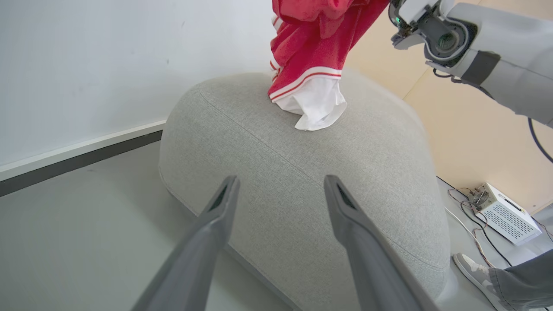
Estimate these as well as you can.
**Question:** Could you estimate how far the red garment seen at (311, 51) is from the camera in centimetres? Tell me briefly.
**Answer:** Estimated at 32.3 cm.

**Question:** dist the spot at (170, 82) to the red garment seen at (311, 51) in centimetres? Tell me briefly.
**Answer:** Roughly 44.4 cm in a straight line.

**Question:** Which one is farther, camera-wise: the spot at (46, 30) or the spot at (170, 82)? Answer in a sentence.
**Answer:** My answer is the spot at (170, 82).

